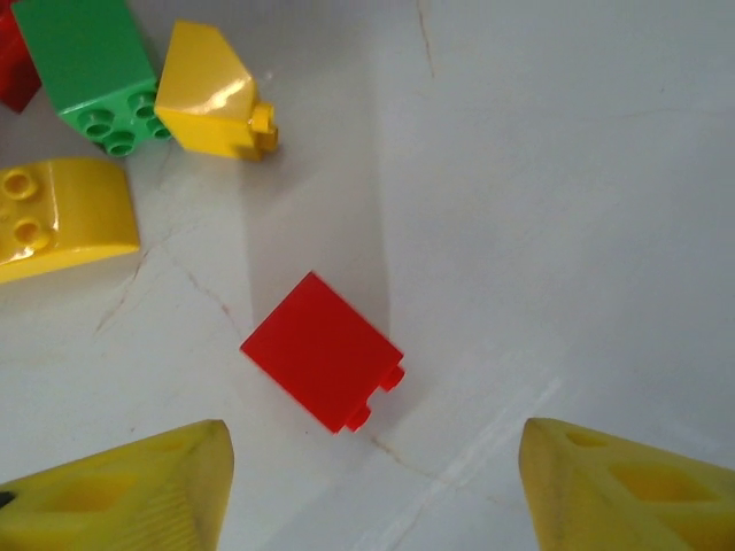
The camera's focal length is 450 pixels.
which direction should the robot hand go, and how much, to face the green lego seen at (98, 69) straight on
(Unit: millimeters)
85 millimeters to the left and 69 millimeters up, then it's aligned.
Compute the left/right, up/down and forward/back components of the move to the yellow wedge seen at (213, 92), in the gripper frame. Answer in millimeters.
The hand-frame displacement from the fingertips to the yellow wedge seen at (213, 92) is 51 millimeters to the left, 63 millimeters up and 81 millimeters forward.
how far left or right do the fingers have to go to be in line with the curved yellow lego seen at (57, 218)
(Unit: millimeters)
Something like 101 millimeters to the left.
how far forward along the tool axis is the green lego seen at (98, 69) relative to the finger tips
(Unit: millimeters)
Roughly 81 millimeters.
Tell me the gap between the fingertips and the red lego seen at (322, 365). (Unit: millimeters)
That's about 45 millimeters.
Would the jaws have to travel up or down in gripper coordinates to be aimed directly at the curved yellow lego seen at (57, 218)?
To aim directly at the curved yellow lego seen at (57, 218), the end effector must shift, in its own frame, up.
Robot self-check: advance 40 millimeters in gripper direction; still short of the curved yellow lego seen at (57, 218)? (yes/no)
Yes
